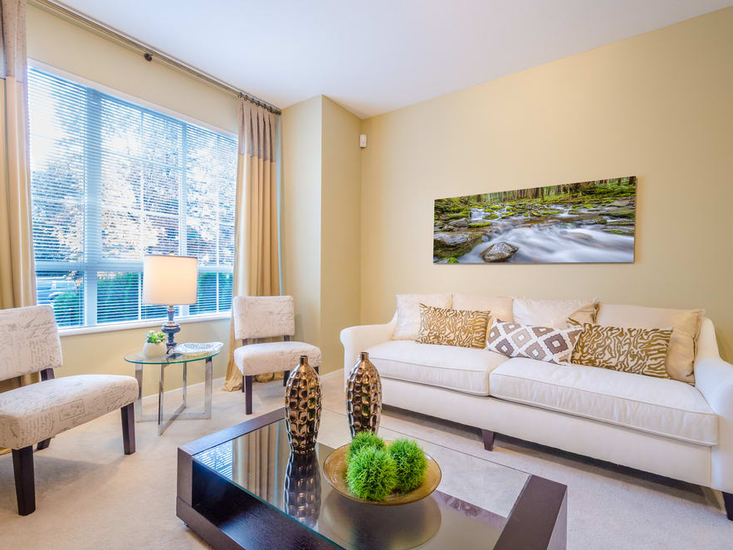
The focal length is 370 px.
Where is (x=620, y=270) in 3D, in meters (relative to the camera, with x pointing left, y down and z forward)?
(-1.88, -0.03, 2.81)

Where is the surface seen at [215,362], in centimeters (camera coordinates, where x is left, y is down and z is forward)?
(143, 83, 339)

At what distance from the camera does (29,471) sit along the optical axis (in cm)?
154

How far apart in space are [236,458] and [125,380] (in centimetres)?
105

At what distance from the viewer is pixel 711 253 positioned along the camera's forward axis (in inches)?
99.6

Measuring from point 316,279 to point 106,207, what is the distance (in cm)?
182

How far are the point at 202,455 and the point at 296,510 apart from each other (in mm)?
511

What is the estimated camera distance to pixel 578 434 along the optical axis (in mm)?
2037

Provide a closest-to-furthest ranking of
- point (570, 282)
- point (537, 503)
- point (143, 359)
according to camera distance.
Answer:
point (537, 503) → point (143, 359) → point (570, 282)

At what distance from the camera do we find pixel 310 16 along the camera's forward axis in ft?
8.05

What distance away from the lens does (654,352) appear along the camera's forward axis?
2.21m

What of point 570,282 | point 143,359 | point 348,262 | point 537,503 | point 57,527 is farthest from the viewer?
point 348,262

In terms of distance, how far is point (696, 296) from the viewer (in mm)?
2574

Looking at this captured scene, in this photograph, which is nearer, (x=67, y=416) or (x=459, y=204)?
(x=67, y=416)

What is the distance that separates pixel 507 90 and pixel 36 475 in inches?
165

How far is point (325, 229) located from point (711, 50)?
3068mm

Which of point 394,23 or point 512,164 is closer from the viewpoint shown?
point 394,23

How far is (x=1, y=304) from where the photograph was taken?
6.79ft

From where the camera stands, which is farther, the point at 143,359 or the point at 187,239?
the point at 187,239

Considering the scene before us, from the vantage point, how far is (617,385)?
6.61ft

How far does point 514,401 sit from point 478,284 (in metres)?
1.37

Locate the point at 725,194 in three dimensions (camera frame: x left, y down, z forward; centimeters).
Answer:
(-232, -52, 249)

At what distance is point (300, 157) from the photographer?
3.72 m
